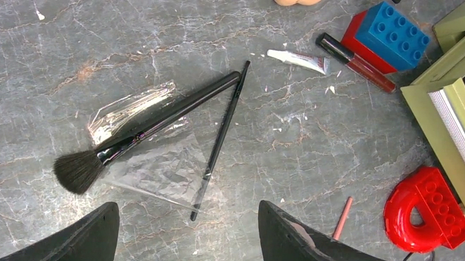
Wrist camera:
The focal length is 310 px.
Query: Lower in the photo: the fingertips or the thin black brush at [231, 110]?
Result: The fingertips
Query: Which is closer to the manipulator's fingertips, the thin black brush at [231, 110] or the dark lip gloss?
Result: The thin black brush
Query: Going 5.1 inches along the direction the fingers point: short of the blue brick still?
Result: Yes
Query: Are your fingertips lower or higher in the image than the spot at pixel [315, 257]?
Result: Higher
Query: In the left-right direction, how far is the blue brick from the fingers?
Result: Right: 7.4 inches
